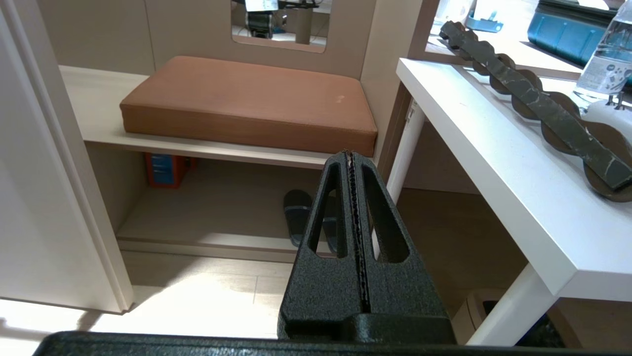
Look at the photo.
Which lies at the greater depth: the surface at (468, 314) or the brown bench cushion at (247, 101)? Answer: the brown bench cushion at (247, 101)
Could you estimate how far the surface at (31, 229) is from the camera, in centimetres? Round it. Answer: 68 centimetres
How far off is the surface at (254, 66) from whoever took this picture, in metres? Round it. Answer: 1.10 metres
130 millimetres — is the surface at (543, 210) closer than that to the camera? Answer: no
